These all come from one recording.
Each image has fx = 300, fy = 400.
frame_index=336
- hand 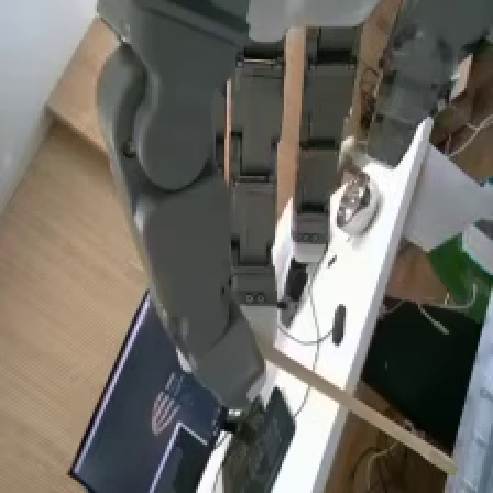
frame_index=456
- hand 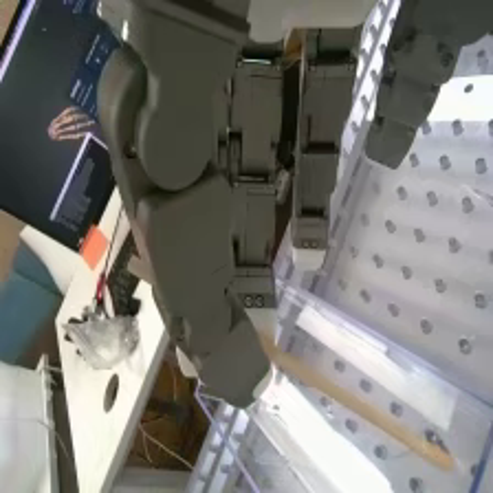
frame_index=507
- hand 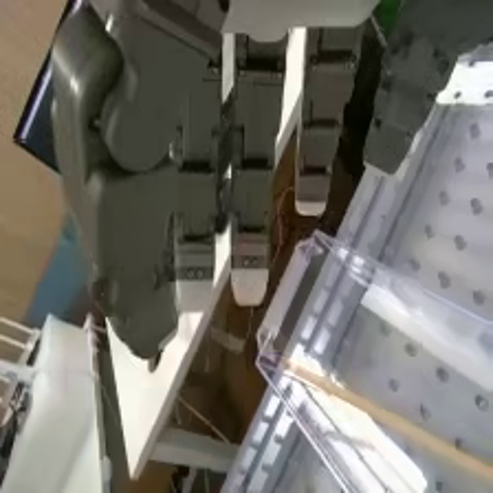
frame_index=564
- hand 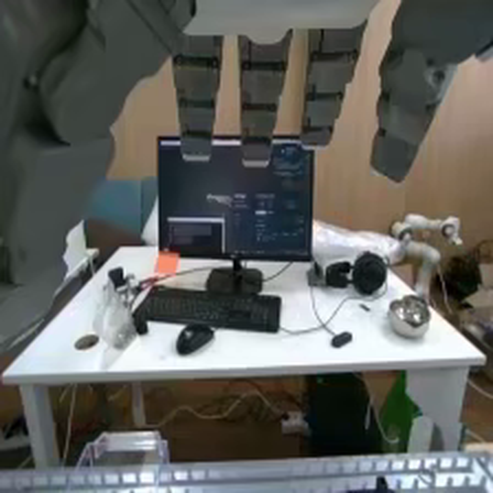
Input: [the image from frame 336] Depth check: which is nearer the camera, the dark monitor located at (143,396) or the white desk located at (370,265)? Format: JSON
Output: {"result": "white desk"}
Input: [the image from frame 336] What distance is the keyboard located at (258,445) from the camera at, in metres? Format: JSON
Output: {"result_m": 0.70}
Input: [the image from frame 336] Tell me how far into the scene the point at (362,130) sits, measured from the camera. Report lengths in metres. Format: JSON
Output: {"result_m": 3.04}
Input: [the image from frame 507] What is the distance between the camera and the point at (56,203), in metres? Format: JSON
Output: {"result_m": 2.30}
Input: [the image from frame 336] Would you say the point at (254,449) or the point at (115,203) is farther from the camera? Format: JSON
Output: {"result": "point at (115,203)"}
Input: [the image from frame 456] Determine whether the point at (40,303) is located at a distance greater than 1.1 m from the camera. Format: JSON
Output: {"result": true}
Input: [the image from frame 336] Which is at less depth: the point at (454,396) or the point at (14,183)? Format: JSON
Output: {"result": "point at (454,396)"}
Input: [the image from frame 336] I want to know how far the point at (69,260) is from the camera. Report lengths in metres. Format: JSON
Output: {"result_m": 2.44}
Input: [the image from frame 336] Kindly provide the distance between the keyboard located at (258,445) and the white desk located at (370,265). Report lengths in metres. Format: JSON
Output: {"result_m": 0.41}
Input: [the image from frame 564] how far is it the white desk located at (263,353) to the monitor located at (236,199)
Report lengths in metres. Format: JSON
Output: {"result_m": 0.43}
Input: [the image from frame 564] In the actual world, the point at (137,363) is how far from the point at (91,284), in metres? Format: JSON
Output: {"result_m": 0.49}
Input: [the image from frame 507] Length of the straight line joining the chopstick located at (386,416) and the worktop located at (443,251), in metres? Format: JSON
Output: {"result_m": 0.11}
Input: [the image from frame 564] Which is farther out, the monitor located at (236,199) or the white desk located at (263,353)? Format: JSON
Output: {"result": "monitor"}
